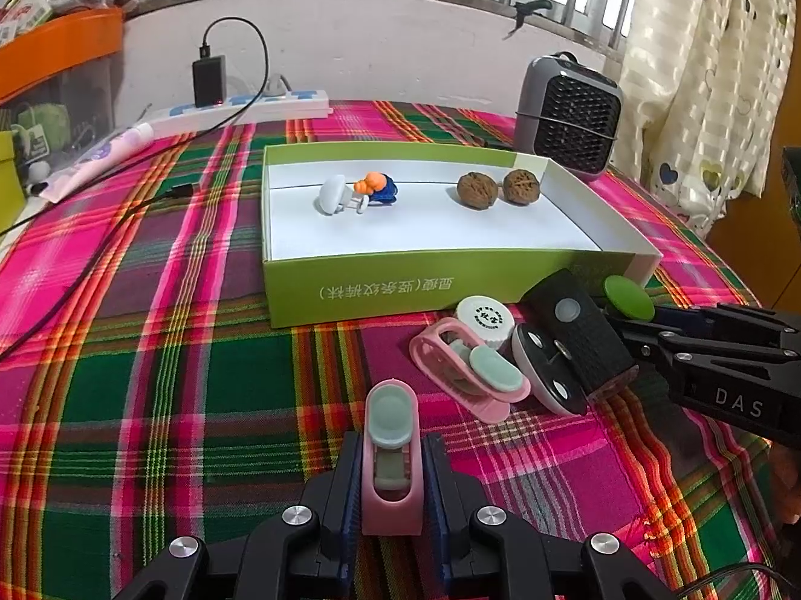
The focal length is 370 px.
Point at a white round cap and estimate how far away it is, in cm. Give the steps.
Location: (487, 316)
Endpoints: (465, 298), (510, 337)
Span in the image = √((510 − 465)² + (337 − 298)²) = 60 px
Physical span ≈ 2.6 cm
Depth = focal length × physical span / span in the image = 370 × 2.6 / 60 = 16.0 cm
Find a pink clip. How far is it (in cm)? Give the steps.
Location: (433, 354)
Endpoints: (446, 393), (488, 347)
Span in the image = √((488 − 446)² + (393 − 347)²) = 62 px
Physical span ≈ 2.4 cm
Depth = focal length × physical span / span in the image = 370 × 2.4 / 62 = 14.3 cm
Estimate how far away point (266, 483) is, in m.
0.117
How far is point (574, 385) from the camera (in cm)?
14.2
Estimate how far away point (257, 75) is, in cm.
44.9
